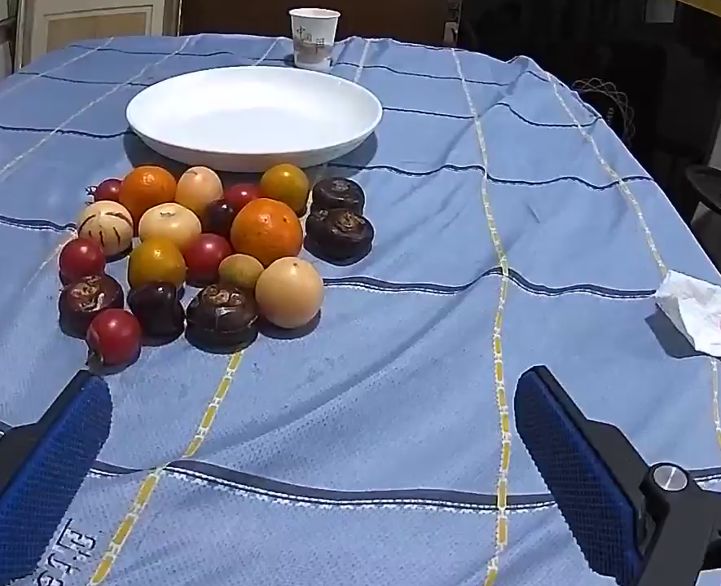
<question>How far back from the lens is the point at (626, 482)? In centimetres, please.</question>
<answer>7.1</answer>
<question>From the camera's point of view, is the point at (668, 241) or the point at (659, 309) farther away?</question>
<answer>point at (668, 241)</answer>
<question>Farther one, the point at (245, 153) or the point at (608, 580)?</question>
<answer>point at (245, 153)</answer>
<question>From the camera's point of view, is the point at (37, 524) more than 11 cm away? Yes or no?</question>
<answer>no</answer>
